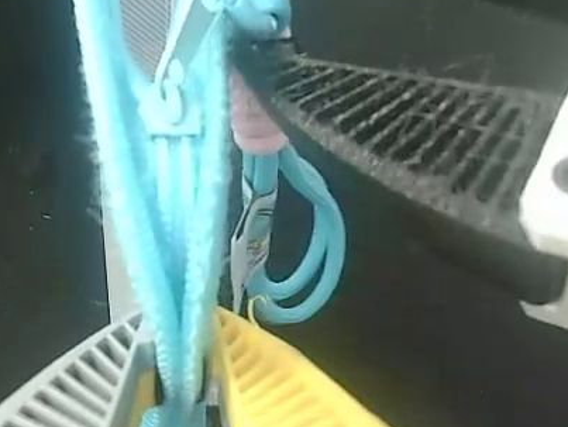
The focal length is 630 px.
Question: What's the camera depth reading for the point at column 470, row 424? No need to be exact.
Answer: 27 centimeters

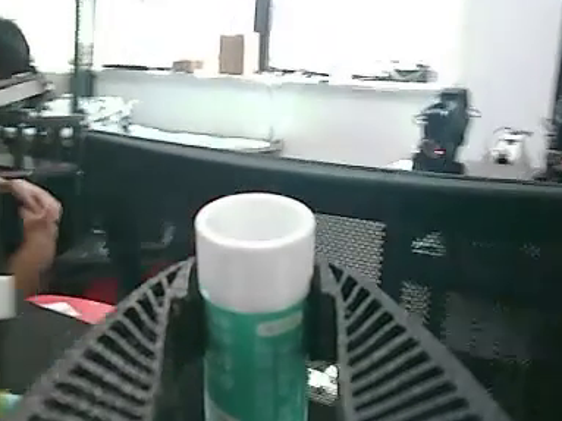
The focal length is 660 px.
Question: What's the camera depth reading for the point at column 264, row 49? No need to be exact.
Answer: 276 centimeters

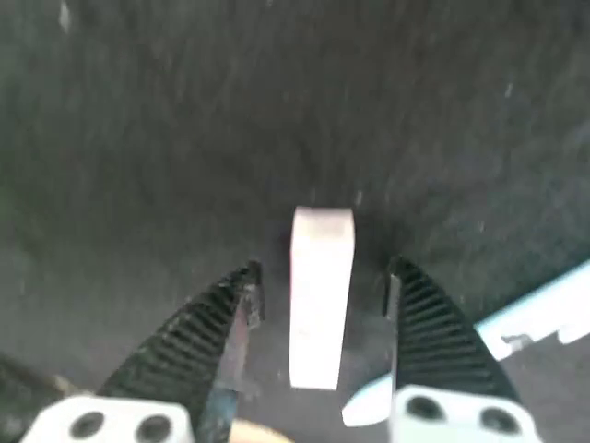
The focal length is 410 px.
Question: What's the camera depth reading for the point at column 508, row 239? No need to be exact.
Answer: 13 centimeters

